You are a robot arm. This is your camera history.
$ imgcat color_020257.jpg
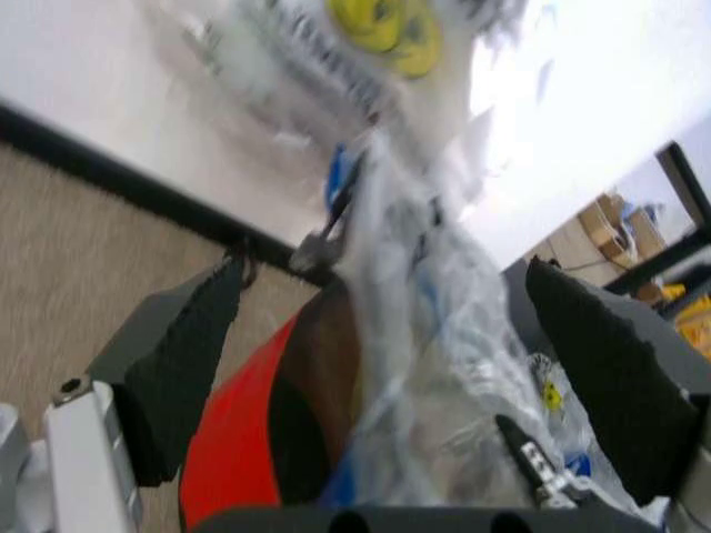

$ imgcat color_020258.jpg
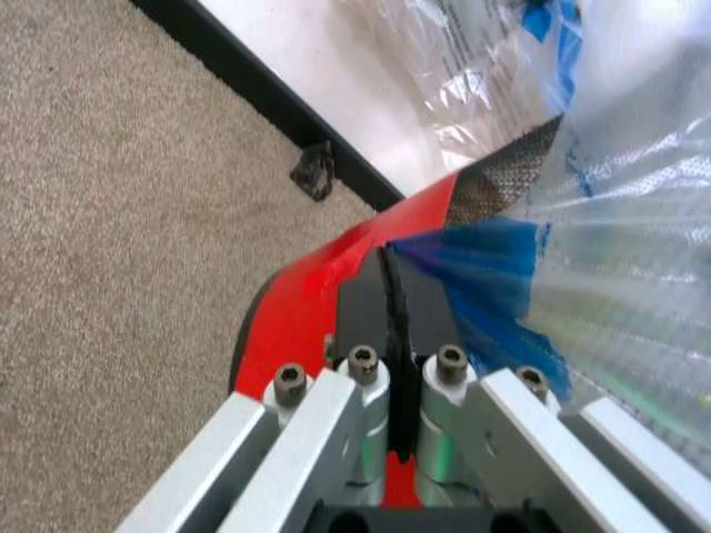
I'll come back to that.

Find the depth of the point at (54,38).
0.329 meters.
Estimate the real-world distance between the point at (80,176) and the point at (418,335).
0.346 meters.
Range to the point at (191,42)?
0.419 meters.
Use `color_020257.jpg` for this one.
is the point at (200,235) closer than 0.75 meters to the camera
Yes.
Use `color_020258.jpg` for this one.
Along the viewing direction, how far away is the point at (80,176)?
0.315 meters.
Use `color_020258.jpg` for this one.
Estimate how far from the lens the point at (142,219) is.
0.344 meters.
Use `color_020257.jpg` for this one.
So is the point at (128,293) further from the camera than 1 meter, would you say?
No.
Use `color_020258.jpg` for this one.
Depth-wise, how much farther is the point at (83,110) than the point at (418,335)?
0.231 meters.
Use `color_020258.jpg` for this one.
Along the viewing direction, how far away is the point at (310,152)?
0.510 meters.
